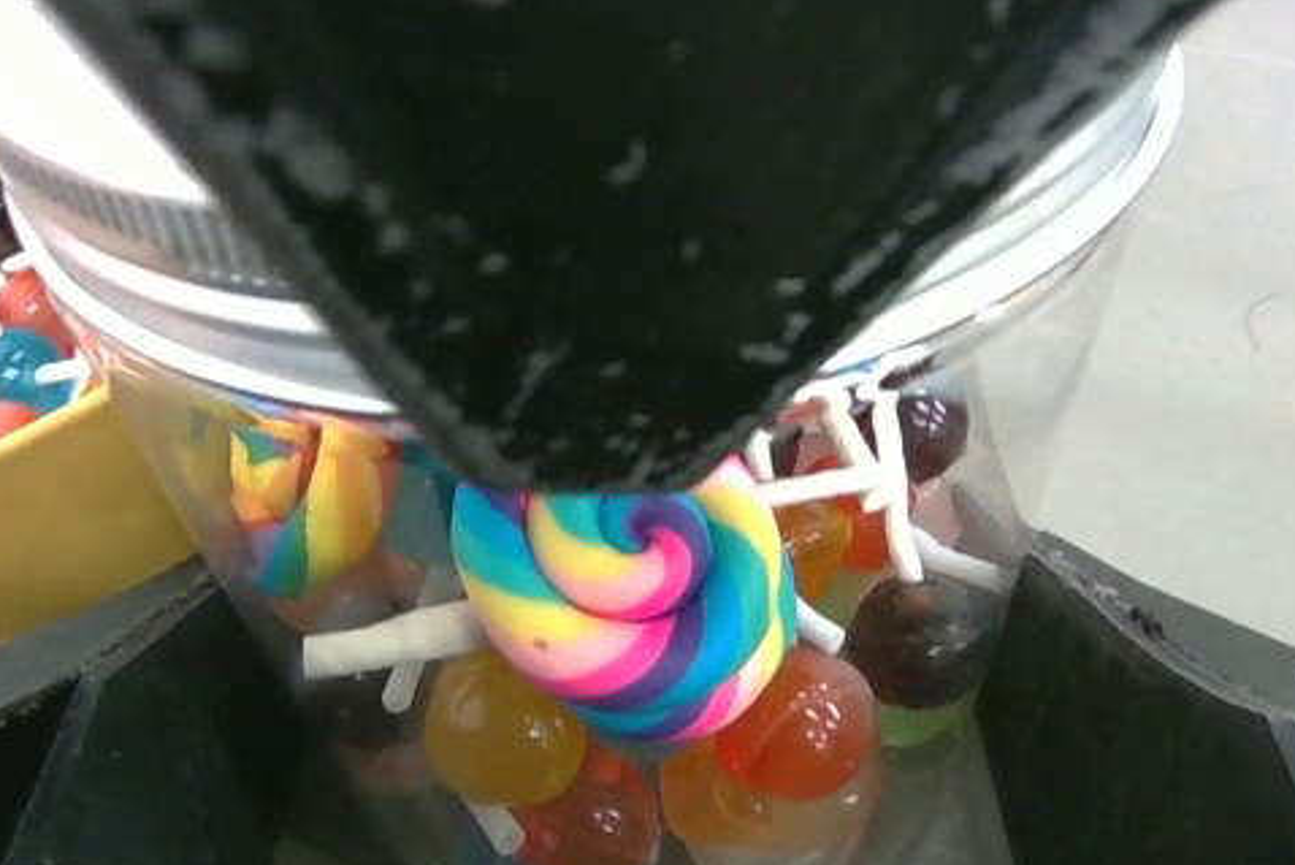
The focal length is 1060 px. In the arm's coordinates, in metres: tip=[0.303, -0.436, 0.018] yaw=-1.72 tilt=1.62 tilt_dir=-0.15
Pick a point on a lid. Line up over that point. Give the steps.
Lid: pixel (161, 299)
Where the gripper would land: (642, 541)
Error right in the picture: about -0.026 m
Error up in the picture: about -0.040 m (measured parallel to the ground, though from here the point appears above the landing spot)
Picture right, in the arm's axes = (cos(yaw), sin(yaw)) = (cos(-1.72), sin(-1.72)) = (-0.149, -0.989)
Picture up, in the arm's axes = (-sin(yaw), cos(yaw)) = (0.989, -0.149)
Move = error right * picture right + error up * picture up = -0.026 * (-0.149, -0.989) + (-0.040) * (0.989, -0.149) = (-0.036, 0.032) m
Goal = tip + move = (0.303, -0.436) + (-0.036, 0.032) = (0.267, -0.404) m
Distance to move = sqrt((-0.036)^2 + 0.032^2) = 0.048 m
Lined up already (within 0.02 m)? 0.048 >= 0.02, so no
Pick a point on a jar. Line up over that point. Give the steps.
Jar: pixel (648, 719)
Where the gripper would land: (642, 541)
Error right in the picture: about 0.002 m
Error up in the picture: about -0.052 m
Picture right, in the arm's axes = (cos(yaw), sin(yaw)) = (cos(-1.72), sin(-1.72)) = (-0.149, -0.989)
Picture up, in the arm's axes = (-sin(yaw), cos(yaw)) = (0.989, -0.149)
Move = error right * picture right + error up * picture up = 0.002 * (-0.149, -0.989) + (-0.052) * (0.989, -0.149) = (-0.052, 0.006) m
Goal = tip + move = (0.303, -0.436) + (-0.052, 0.006) = (0.251, -0.430) m
Distance to move = sqrt((-0.052)^2 + 0.006^2) = 0.052 m
Lined up already (within 0.02 m)? 0.052 >= 0.02, so no
